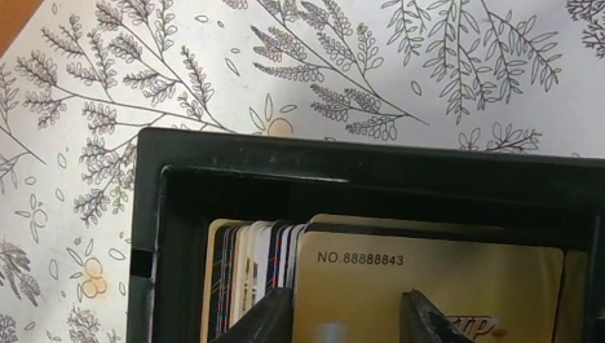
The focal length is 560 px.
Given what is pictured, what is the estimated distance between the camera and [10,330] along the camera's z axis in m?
0.270

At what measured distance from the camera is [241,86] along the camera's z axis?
0.226 meters

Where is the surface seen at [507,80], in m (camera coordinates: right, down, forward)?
(0.069, -0.030, 0.187)

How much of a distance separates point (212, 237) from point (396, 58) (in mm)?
94

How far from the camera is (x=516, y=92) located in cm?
18.6

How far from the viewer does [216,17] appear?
23.1 centimetres

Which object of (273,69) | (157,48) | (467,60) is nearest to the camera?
(467,60)

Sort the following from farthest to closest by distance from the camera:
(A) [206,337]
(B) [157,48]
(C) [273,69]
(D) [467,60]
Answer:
1. (B) [157,48]
2. (C) [273,69]
3. (D) [467,60]
4. (A) [206,337]

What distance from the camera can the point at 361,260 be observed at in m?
0.140

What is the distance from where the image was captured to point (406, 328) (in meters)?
0.119

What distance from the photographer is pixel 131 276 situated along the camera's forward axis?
0.148 metres

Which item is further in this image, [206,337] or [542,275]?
[206,337]

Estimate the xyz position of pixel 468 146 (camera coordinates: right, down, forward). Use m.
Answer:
(0.058, -0.008, 0.193)

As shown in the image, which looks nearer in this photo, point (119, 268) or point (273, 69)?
point (273, 69)

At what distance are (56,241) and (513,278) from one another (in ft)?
0.677

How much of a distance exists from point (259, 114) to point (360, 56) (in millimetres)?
45

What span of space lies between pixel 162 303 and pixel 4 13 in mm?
175

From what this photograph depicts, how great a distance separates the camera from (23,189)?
0.881ft

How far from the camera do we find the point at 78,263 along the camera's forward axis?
25.6cm

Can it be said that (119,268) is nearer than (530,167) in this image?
No

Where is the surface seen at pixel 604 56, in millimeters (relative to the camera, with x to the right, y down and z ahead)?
(97, -37, 176)

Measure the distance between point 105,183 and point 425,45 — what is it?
0.147 meters

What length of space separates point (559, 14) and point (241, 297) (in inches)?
5.34
